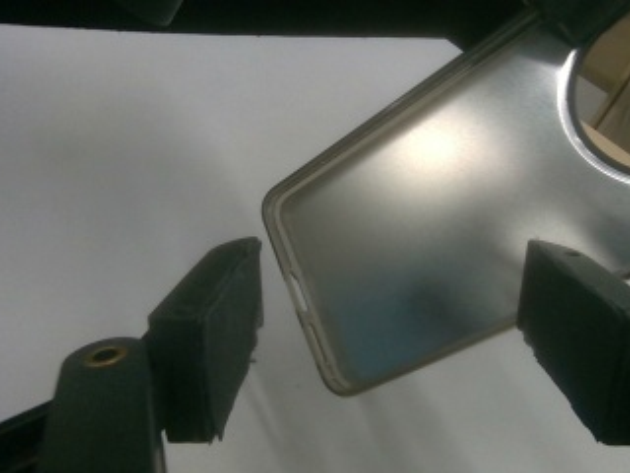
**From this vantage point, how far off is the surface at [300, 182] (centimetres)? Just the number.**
15.4

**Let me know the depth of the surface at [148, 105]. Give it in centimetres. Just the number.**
30.9

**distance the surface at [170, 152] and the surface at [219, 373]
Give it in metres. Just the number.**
0.230

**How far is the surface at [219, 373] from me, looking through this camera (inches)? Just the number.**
2.9

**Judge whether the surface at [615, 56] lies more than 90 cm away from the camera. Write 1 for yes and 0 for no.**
1

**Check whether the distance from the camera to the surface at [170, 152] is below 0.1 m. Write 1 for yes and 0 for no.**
0

